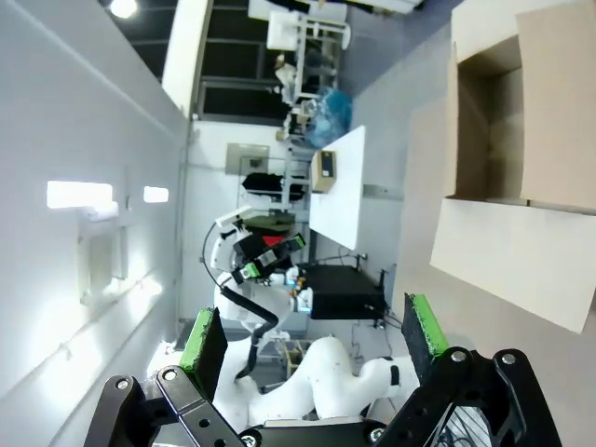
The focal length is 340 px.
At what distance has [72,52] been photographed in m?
1.552

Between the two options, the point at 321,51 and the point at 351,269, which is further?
the point at 321,51

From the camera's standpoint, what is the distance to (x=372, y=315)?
270.3 centimetres

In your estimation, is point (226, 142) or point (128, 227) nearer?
point (128, 227)

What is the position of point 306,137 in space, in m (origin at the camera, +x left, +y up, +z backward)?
(-0.098, 1.083, -3.876)

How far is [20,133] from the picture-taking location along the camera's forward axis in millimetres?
1217

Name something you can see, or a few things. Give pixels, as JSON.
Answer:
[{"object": "box", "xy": [521, 168]}]

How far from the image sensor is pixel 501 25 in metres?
0.379

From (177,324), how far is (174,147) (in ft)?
7.908

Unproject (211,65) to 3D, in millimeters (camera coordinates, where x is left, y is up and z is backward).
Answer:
(1362, 2588, -4805)

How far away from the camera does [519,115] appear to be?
18.76 inches

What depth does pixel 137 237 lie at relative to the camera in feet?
9.943

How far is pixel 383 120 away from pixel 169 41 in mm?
3630

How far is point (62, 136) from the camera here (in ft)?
5.399

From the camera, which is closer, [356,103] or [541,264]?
[541,264]

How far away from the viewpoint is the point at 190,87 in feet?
15.194

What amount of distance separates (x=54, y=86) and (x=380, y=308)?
9.281 ft

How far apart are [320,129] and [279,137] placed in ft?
4.214
